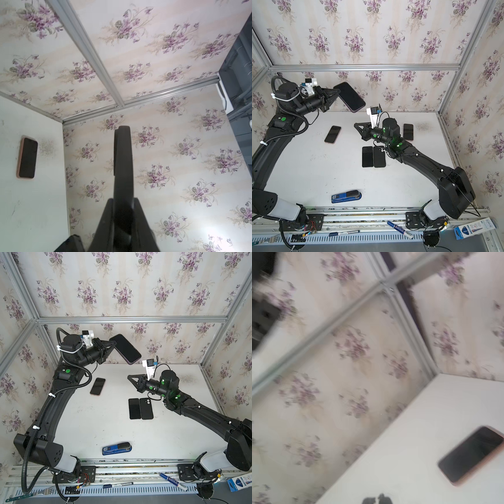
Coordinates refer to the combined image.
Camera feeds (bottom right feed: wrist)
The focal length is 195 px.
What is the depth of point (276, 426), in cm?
62.4
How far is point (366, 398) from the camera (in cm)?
74.7
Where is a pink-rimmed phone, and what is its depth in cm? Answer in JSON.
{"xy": [471, 454], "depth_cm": 44.5}
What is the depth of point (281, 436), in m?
0.635
